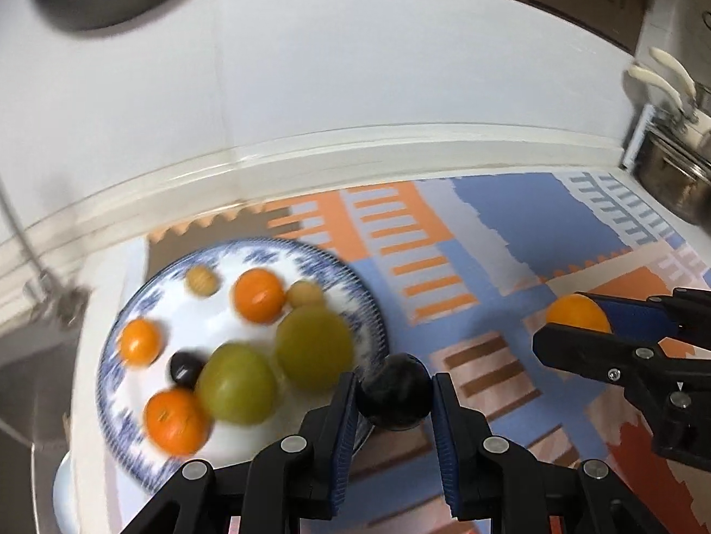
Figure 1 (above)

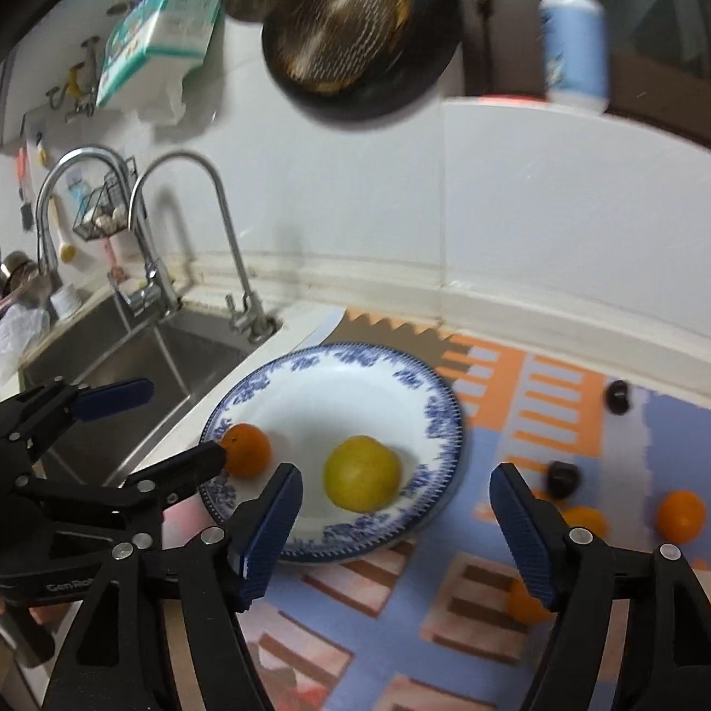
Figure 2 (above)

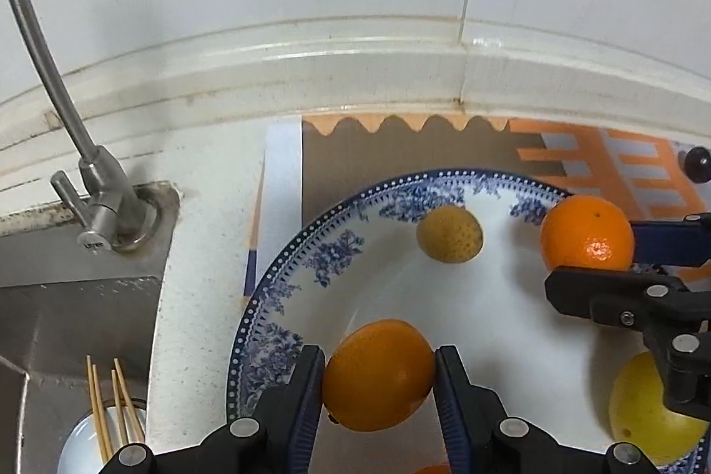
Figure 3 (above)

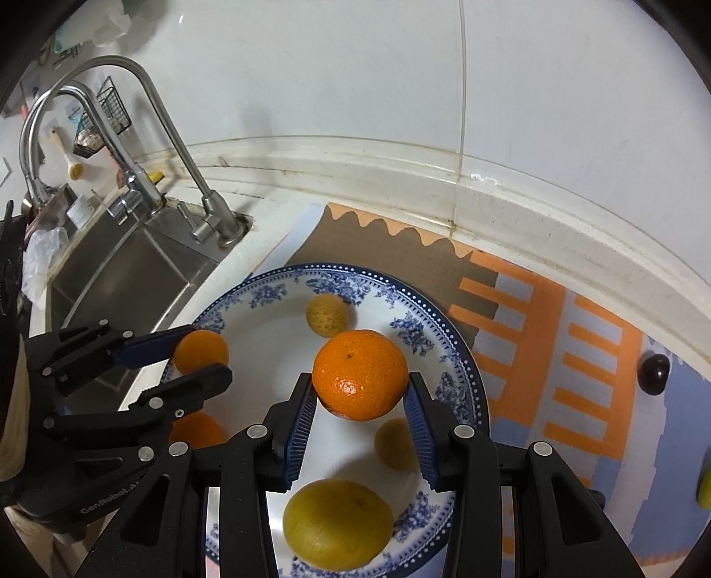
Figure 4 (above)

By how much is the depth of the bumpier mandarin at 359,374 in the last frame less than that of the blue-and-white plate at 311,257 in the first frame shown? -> 161 mm.
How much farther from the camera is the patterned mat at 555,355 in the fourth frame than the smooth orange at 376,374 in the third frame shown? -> 38 mm.
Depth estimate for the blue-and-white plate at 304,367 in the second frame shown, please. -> Approximately 320 mm.
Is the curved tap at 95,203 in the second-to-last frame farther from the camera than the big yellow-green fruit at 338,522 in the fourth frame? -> Yes.
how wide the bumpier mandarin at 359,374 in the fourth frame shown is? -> Approximately 38 mm.
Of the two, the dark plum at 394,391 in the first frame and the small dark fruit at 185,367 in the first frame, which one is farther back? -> The small dark fruit.
